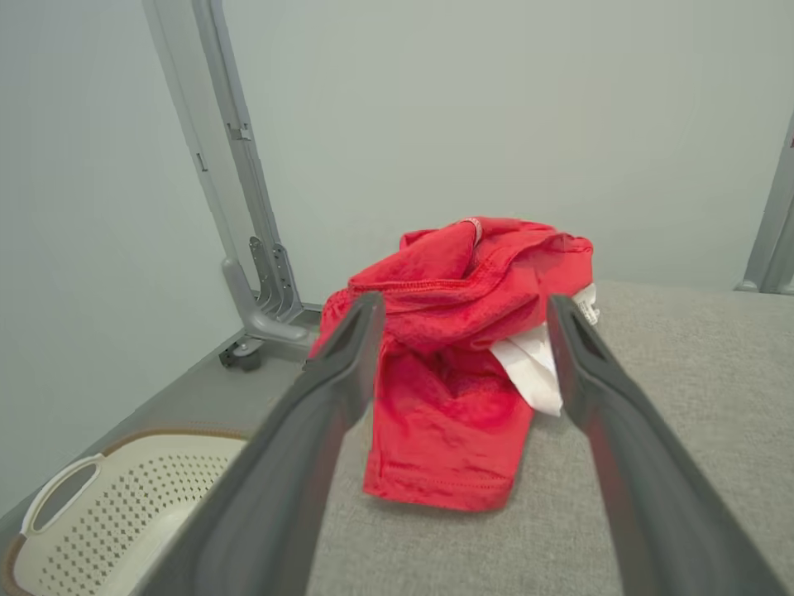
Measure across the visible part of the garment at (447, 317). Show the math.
Physical size ≈ 19.4 cm
Endpoints: (379, 496), (486, 218)
Size in pixels = √((486 - 379)² + (496 - 218)²) = 298 px
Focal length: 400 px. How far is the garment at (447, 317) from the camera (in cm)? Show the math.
Distance = focal length × physical size / size in pixels = 400 × 19.4 / 298 = 26.0 cm
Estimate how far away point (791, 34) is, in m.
0.529
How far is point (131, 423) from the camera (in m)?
0.706
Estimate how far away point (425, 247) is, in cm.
25.8
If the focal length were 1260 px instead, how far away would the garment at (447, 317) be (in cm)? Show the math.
Distance = focal length × physical size / size in pixels = 1260 × 19.4 / 298 = 82.0 cm
